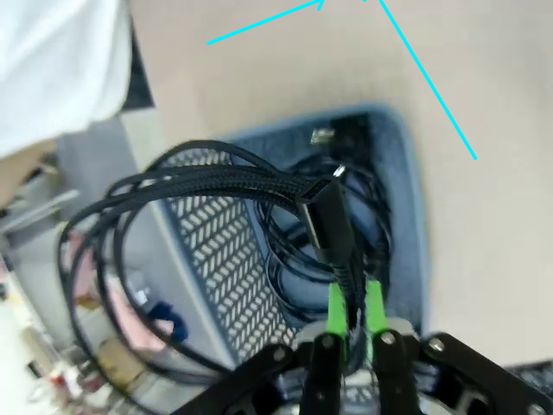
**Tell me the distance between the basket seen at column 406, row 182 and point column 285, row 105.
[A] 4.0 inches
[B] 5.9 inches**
B

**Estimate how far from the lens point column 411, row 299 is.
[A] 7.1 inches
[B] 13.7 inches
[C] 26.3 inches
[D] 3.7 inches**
B

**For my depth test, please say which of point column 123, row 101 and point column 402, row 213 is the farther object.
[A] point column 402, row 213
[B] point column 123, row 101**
B

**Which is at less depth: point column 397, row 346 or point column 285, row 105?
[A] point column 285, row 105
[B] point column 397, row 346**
B

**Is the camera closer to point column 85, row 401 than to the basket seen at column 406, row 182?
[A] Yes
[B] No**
B

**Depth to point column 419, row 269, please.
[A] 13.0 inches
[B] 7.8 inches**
A

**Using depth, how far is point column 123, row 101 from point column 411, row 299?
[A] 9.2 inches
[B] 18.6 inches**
B

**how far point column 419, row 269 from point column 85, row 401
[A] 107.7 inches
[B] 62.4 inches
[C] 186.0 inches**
A

